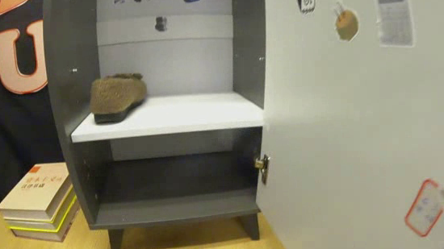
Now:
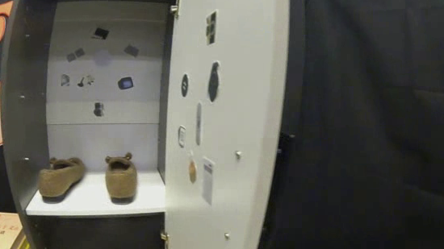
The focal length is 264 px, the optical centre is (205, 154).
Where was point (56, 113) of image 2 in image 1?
[108, 32]
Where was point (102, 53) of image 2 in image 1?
out of view
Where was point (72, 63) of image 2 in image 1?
out of view
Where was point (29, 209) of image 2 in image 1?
[77, 133]
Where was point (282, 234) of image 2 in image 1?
hidden
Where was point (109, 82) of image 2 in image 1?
out of view
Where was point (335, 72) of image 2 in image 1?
hidden
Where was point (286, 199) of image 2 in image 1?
hidden
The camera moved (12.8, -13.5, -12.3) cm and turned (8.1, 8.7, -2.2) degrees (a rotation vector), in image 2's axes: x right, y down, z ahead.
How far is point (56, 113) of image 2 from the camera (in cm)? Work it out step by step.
In image 1: (108, 32)
Lens distortion: too large to triangulate
Depth ~ 68.0 cm
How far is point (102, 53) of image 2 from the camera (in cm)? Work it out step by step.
In image 1: out of view, so can't triangulate
Depth ~ 68.2 cm
